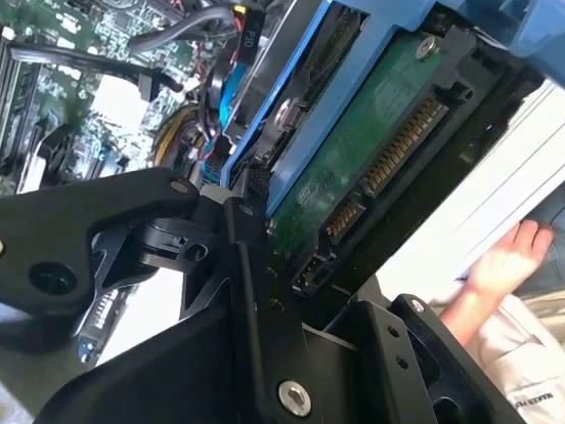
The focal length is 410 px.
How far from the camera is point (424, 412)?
75 mm

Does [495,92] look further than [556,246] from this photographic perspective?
No

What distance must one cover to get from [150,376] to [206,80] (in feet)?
0.893

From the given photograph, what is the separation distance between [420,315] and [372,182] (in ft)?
0.138

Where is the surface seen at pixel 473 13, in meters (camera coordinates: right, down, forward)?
(0.041, -0.043, 0.089)

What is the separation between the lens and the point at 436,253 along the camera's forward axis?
0.508 metres

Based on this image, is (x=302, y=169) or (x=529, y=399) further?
(x=529, y=399)

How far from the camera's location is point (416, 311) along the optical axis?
0.373 feet

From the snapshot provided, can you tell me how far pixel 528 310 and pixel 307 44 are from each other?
0.662 metres

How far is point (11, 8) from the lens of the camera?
331mm

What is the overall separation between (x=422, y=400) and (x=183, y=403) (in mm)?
46

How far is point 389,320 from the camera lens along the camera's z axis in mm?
98

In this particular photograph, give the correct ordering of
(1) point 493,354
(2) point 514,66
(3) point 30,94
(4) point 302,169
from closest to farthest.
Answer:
(2) point 514,66 → (4) point 302,169 → (3) point 30,94 → (1) point 493,354

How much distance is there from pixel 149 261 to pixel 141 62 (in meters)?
0.309

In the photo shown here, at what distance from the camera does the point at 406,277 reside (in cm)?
52.6

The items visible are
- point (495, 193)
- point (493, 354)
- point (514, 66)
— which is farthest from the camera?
point (493, 354)

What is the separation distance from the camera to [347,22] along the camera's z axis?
0.474 feet

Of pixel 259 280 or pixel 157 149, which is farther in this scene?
pixel 157 149

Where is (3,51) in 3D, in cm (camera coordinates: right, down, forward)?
(-24.2, -13.9, 34.2)

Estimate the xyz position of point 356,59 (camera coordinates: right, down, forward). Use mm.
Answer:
(21, -44, 118)

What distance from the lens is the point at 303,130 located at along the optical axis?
0.139 metres

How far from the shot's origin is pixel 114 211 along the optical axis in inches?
3.30

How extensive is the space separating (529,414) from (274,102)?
65.3 centimetres
